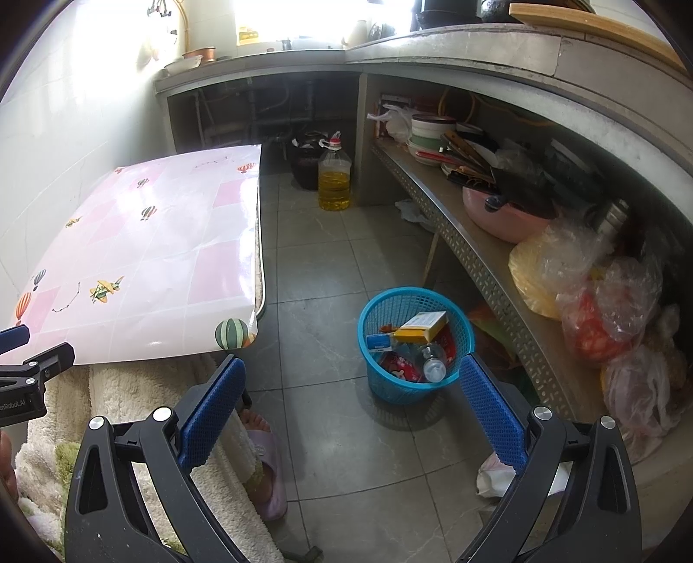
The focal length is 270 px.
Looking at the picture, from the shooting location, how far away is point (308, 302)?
2.759 feet

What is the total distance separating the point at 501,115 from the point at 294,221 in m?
1.01

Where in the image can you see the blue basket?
[391, 390]

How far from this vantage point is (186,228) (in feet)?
1.04

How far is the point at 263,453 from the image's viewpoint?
46.2cm

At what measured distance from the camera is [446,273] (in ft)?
3.10

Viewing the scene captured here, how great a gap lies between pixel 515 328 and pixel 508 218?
0.22 metres

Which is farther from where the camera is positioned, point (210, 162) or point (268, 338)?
point (268, 338)

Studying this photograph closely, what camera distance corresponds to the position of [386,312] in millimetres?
619

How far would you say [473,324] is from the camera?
2.202 feet

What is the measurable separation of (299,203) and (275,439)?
1.07m

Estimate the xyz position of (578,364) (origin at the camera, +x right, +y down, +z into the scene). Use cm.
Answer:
(35.7, 12.5, 30.0)

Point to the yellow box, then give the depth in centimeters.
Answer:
[422, 325], 52.7 centimeters

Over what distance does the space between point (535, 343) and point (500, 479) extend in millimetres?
336

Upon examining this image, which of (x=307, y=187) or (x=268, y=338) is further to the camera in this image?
(x=307, y=187)

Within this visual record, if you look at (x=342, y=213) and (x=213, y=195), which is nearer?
(x=213, y=195)

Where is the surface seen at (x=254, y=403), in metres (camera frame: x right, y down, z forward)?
(-0.254, 0.298, 0.599)

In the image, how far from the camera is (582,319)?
28.4 cm

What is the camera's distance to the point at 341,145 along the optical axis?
1.17 meters
